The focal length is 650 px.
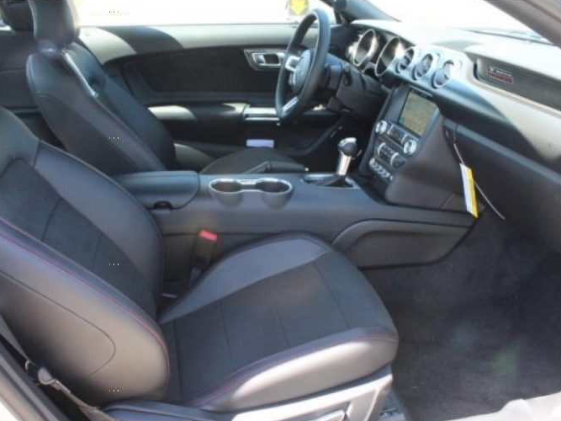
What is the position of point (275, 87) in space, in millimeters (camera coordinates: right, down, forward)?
(-24, -587, 3110)

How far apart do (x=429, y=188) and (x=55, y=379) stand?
1.32 m

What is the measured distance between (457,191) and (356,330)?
0.84 m

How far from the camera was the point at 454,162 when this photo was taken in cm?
200

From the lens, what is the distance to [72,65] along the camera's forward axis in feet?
7.03

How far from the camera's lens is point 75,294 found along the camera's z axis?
113 centimetres

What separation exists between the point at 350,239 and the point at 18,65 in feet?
5.44

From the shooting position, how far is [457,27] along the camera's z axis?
2297mm

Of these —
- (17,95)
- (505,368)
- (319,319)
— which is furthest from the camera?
(17,95)

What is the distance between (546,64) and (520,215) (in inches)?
18.1

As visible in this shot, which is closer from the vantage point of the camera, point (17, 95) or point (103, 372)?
point (103, 372)

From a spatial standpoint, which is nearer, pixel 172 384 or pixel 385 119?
pixel 172 384

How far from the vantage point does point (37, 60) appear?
82.7 inches

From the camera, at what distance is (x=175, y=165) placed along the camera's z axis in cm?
264

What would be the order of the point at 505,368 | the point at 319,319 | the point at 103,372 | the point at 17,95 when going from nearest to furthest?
the point at 103,372
the point at 319,319
the point at 505,368
the point at 17,95

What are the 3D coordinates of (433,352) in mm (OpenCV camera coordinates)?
(481, 445, 2024)

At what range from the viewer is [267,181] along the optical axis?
6.54 feet

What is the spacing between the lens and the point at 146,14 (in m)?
3.11

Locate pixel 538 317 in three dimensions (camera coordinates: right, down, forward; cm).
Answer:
(82, 34, 205)

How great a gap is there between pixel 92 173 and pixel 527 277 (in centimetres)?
141

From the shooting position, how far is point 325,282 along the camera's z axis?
162cm

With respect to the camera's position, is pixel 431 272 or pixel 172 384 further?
pixel 431 272

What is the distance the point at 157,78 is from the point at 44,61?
102cm
